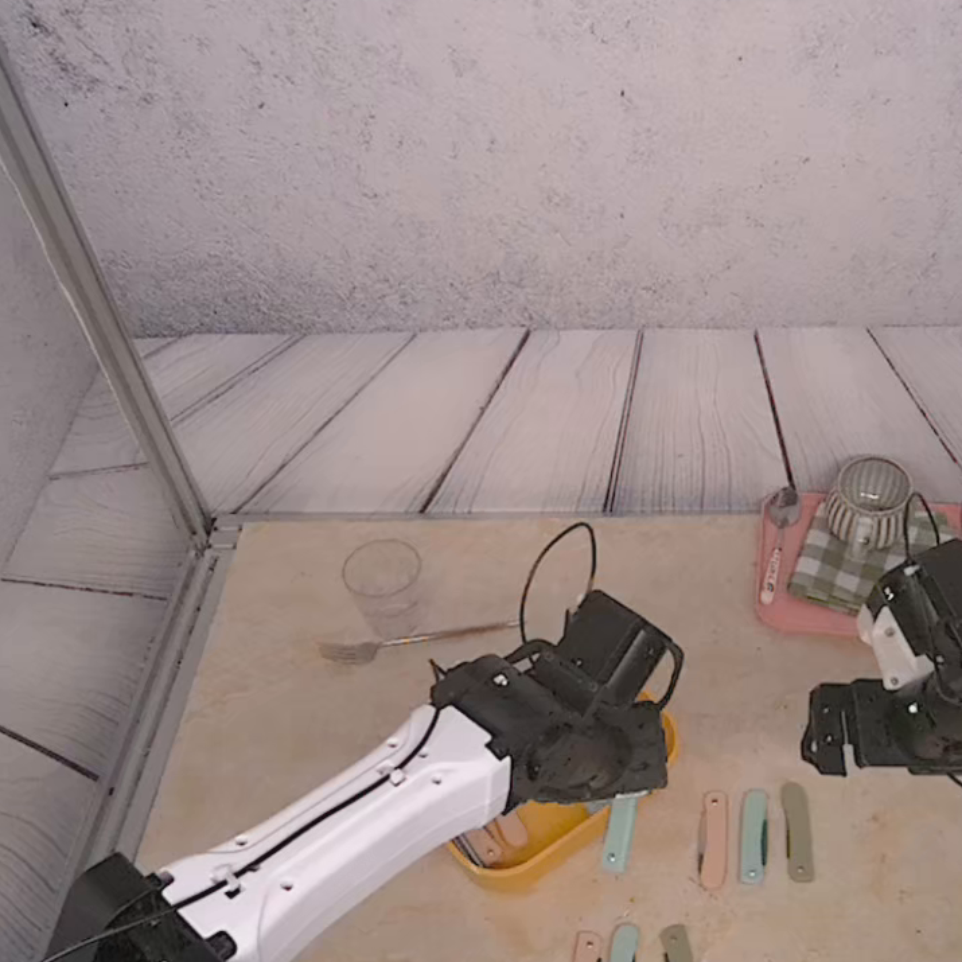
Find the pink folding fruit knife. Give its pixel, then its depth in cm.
(712, 849), 95.1 cm
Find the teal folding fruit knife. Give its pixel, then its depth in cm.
(623, 941), 89.0 cm
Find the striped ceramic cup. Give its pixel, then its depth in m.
(871, 498), 1.221 m
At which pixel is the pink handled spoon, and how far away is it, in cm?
(783, 503), 123.1 cm
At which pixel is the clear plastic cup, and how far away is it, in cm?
(385, 573), 112.5 cm
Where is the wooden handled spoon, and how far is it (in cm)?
(357, 653), 109.9 cm
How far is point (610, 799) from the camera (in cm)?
74.2
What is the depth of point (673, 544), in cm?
121.6
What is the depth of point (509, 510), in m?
1.27
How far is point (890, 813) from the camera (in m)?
0.98
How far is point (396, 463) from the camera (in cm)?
121.9
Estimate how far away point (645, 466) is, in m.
1.22
